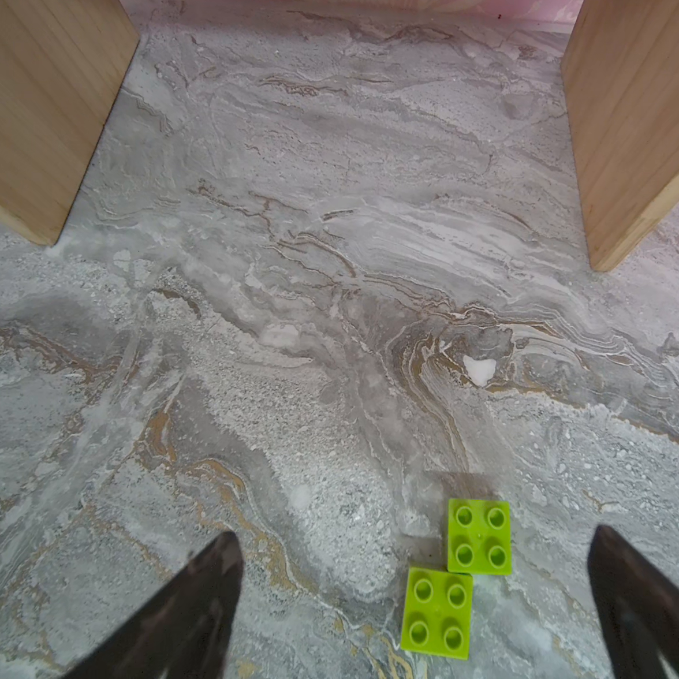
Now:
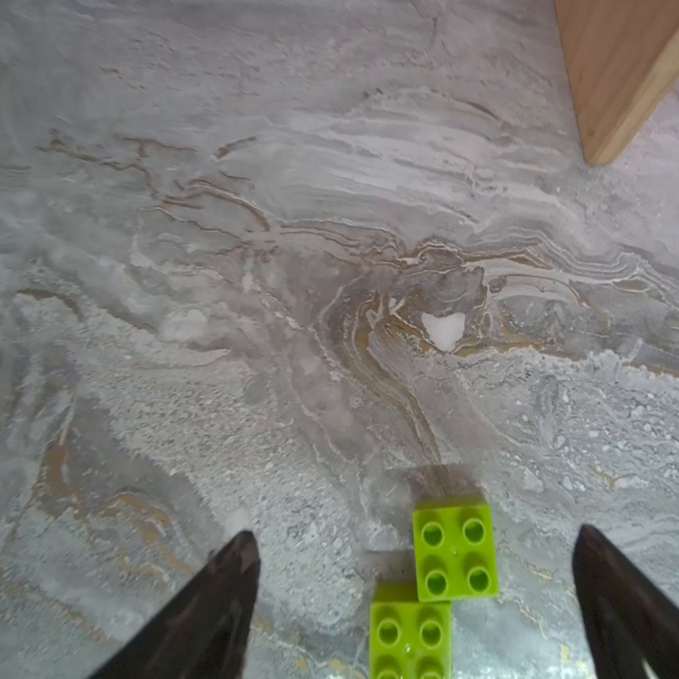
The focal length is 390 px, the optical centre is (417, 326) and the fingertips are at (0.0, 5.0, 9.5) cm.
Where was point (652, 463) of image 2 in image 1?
[631, 496]
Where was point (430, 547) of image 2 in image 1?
[462, 526]
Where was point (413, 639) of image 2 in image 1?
[442, 600]
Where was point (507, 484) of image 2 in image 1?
[518, 495]
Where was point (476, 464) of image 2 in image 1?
[495, 476]
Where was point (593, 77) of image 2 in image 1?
[600, 213]
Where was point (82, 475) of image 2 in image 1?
[178, 439]
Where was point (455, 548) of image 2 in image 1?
[479, 532]
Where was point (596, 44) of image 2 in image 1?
[603, 193]
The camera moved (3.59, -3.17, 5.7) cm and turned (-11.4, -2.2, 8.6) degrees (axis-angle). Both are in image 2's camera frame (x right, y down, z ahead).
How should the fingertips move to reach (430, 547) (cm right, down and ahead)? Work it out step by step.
In image 1: (462, 526)
Lens distortion: small
Corrected for the turn = (462, 526) rotated by (11.4, 2.2, -8.6) degrees = (495, 428)
Parallax in y = 428 − 547 = -119 px
Pixels from centre = 428 − 326 = 102 px
Depth = (focal length × move down − pixels from centre × move ahead) / parallax = (390 × (-3.17) − 102 × 5.7) / (-119) = (-1236.3 − 581.4) / (-119) = -1817.7 / (-119) = 15.3 cm
Right of the camera ≈ 0.5 cm
Down from the camera ≈ 8.1 cm
Offset = (right, down, depth) − fingertips = (0.5, 8.1, 15.3) − (0.0, 5.0, 9.5) = (0.5, 3.1, 5.8) cm
Between the fingers? no
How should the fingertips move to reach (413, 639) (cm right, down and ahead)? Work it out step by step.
In image 1: (442, 600)
Lens distortion: small
Corrected for the turn = (442, 600) rotated by (11.4, 2.2, -8.6) degrees = (485, 491)
Parallax in y = 491 − 639 = -148 px
Pixels from centre = 491 − 326 = 165 px
Depth = (focal length × move down − pixels from centre × move ahead) / parallax = (390 × (-3.17) − 165 × 5.7) / (-148) = (-1236.3 − 940.5) / (-148) = -2176.8 / (-148) = 14.7 cm
Right of the camera ≈ -0.1 cm
Down from the camera ≈ 11.1 cm
Offset = (right, down, depth) − fingertips = (-0.1, 11.1, 14.7) − (0.0, 5.0, 9.5) = (-0.1, 6.1, 5.2) cm
Between the fingers? no
